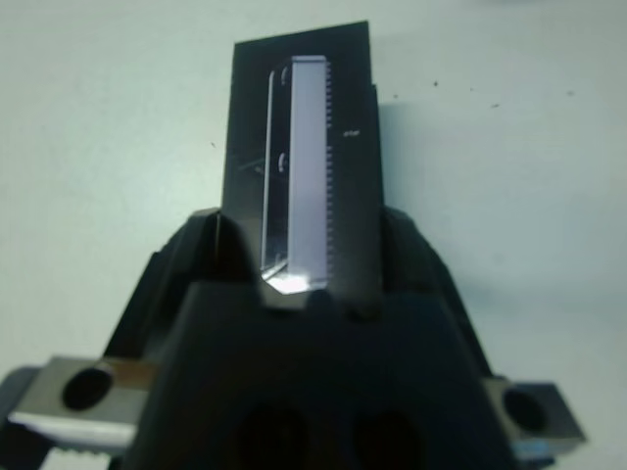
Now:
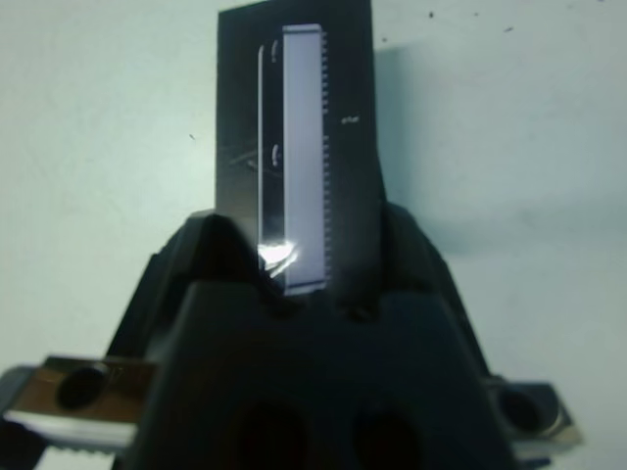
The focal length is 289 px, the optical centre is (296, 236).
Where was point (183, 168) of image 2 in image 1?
[194, 173]
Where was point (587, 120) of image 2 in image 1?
[555, 187]
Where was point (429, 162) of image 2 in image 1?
[420, 202]
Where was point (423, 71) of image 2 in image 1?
[423, 126]
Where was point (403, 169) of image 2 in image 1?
[396, 205]
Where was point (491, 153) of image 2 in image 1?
[473, 202]
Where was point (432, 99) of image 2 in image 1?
[427, 150]
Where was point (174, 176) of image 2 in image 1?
[184, 178]
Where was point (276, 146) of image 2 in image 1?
moved
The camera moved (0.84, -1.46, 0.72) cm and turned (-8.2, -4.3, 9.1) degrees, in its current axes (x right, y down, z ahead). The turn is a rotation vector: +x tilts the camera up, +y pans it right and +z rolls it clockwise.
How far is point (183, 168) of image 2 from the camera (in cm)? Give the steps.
Same point in image 1: (194, 173)
Lens distortion: small
Corrected for the turn = (194, 173) rotated by (8.2, 4.3, -9.1) degrees = (202, 146)
Disparity in y = 146 - 168 = -22 px
Pixels from centre = 146 - 236 = -90 px
Depth = (focal length * move down - pixels from centre * move ahead) / disparity = (289 * (-1.46) - (-90) * 0.72) / (-22) = (-421.94 - (-64.8)) / (-22) = -357.14 / (-22) = 16.2 cm
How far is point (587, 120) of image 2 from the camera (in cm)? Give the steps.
Same point in image 1: (555, 187)
Lens distortion: too large to triangulate
Depth ~ 11.0 cm
